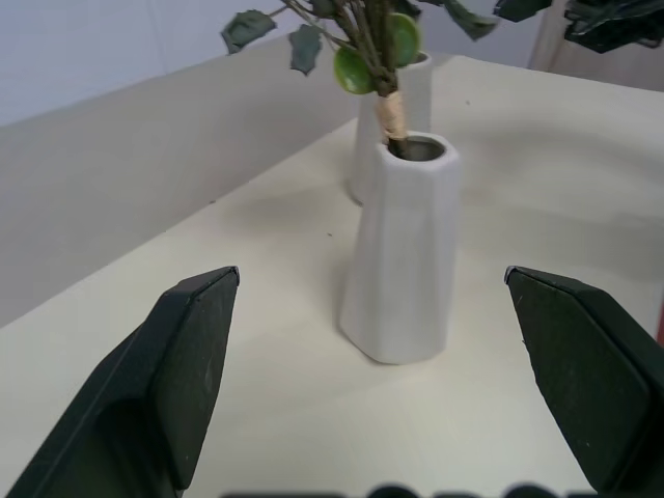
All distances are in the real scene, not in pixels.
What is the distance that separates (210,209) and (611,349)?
1.248ft

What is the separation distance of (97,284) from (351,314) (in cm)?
21.6

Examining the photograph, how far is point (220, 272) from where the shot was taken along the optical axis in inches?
3.66

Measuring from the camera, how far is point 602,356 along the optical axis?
0.223ft

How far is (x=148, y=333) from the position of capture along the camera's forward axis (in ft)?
0.222

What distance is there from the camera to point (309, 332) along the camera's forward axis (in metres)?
0.288

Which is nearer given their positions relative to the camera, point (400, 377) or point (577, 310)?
point (577, 310)

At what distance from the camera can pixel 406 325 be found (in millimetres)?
243

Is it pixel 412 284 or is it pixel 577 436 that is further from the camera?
pixel 412 284

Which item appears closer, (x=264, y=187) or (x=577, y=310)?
(x=577, y=310)

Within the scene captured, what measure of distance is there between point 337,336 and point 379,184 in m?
0.124

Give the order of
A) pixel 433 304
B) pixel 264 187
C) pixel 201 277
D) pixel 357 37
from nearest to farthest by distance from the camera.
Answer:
1. pixel 201 277
2. pixel 357 37
3. pixel 433 304
4. pixel 264 187

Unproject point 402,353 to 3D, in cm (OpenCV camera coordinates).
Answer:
(4.5, 6.5, 25.8)

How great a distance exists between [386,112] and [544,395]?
15.2cm

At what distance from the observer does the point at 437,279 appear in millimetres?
230

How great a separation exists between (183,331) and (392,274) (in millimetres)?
166

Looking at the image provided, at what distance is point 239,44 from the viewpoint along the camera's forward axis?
23.9 cm

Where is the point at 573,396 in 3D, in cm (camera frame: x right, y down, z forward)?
(4.6, 2.8, 7.6)

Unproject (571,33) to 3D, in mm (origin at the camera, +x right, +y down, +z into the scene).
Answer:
(169, -153, 283)

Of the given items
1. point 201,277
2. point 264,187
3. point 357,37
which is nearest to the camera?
point 201,277

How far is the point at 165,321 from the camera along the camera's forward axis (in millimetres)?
70

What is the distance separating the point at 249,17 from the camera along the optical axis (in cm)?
23.4

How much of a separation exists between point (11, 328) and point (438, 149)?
1.063ft
